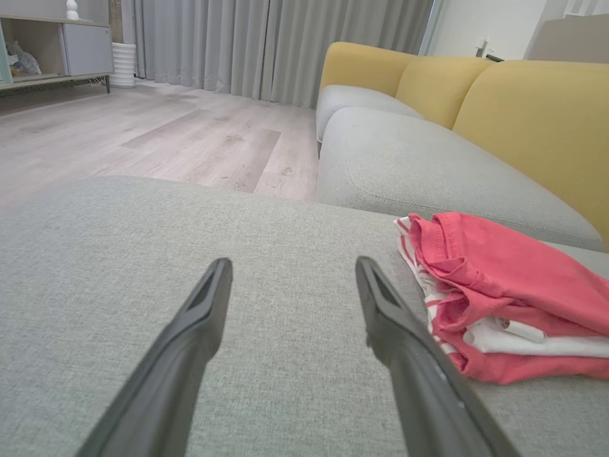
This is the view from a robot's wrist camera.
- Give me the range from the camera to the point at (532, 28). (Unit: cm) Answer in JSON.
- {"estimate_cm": 153}
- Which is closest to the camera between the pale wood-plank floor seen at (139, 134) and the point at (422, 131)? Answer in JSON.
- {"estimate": "point at (422, 131)"}
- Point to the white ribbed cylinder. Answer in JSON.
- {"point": [124, 64]}
